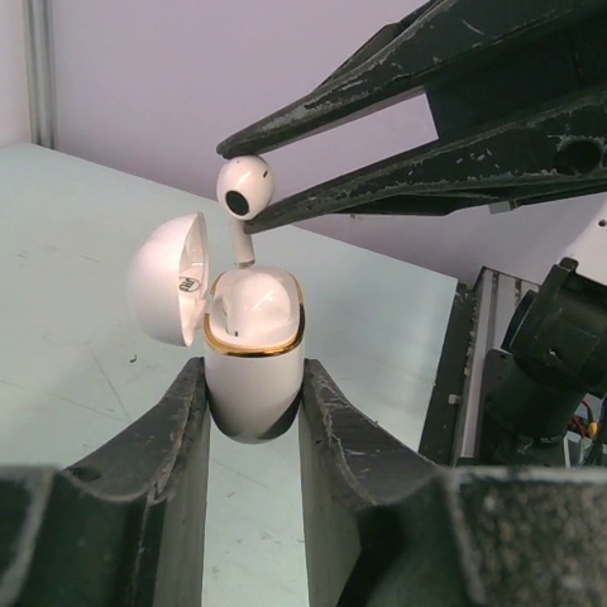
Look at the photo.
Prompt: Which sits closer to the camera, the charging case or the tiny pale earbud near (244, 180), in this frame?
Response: The nearer one is the charging case.

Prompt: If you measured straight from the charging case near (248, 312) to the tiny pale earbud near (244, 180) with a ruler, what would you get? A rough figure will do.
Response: I get 4 cm.

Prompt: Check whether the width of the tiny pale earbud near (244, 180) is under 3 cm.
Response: yes

